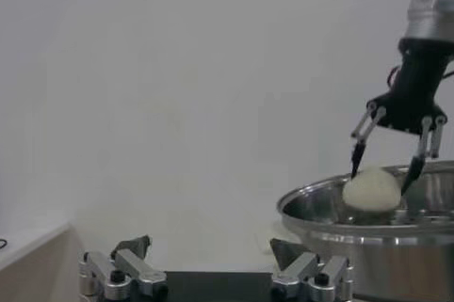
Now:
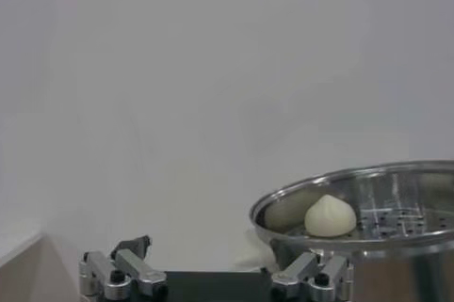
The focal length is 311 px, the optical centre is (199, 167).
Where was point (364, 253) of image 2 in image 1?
[396, 239]
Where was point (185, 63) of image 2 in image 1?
[213, 61]
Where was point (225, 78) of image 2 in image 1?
[252, 77]
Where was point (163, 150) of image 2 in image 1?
[188, 146]
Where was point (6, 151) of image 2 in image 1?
[39, 142]
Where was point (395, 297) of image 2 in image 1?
[427, 287]
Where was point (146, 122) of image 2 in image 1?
[173, 119]
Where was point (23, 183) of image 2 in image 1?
[53, 174]
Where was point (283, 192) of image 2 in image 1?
[310, 188]
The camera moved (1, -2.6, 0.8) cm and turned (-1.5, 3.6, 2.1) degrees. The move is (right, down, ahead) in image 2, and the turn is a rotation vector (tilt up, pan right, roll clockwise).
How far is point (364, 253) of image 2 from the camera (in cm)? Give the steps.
Same point in image 1: (396, 239)
Lens distortion: small
Corrected for the turn = (396, 239) rotated by (1.5, -3.6, -2.1) degrees = (371, 221)
Disparity in y = 221 − 253 = -32 px
Pixels from centre = 221 − 167 = 54 px
Depth = (focal length × move down − pixels from centre × move ahead) / disparity = (311 × (-2.6) − 54 × 0.8) / (-32) = (-808.6 − 43.2) / (-32) = -851.8 / (-32) = 26.6 cm
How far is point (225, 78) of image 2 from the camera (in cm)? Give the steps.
Same point in image 1: (252, 77)
Lens distortion: small
Corrected for the turn = (252, 77) rotated by (1.5, -3.6, -2.1) degrees = (229, 67)
Disparity in y = 67 − 78 = -11 px
Pixels from centre = 67 − 167 = -100 px
Depth = (focal length × move down − pixels from centre × move ahead) / disparity = (311 × (-2.6) − (-100) × 0.8) / (-11) = (-808.6 − (-80)) / (-11) = -728.6 / (-11) = 66.2 cm
